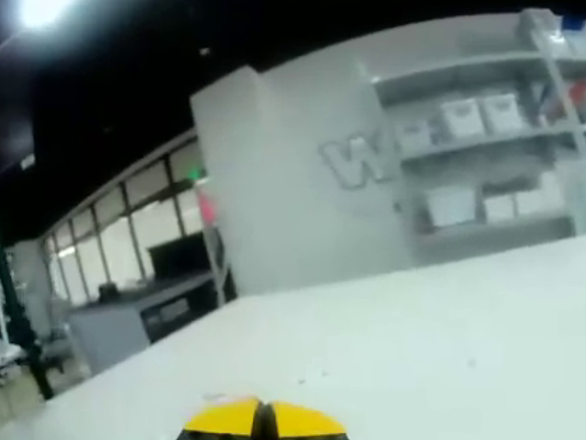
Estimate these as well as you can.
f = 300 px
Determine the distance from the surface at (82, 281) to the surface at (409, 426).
about 5.90 m

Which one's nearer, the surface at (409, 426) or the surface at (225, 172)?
the surface at (409, 426)

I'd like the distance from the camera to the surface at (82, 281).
about 4.45 m

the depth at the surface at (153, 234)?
about 4.02 m

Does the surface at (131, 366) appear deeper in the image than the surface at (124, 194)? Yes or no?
no

